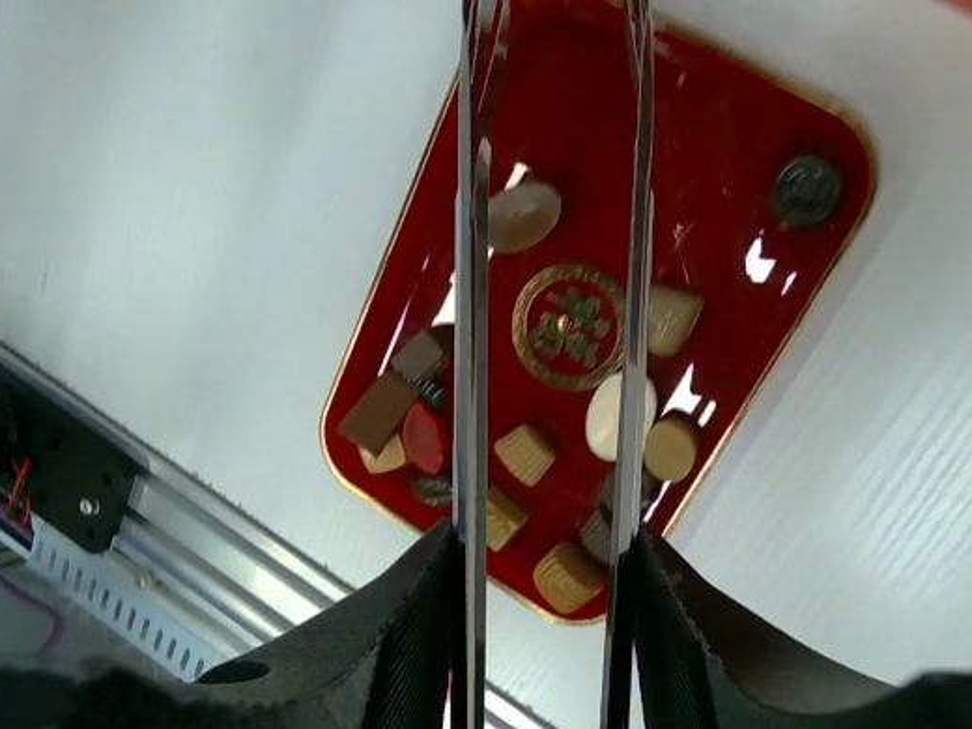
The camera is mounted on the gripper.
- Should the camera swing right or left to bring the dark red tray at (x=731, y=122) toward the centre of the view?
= right
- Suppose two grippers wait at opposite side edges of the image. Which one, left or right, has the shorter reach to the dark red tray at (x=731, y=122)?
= right
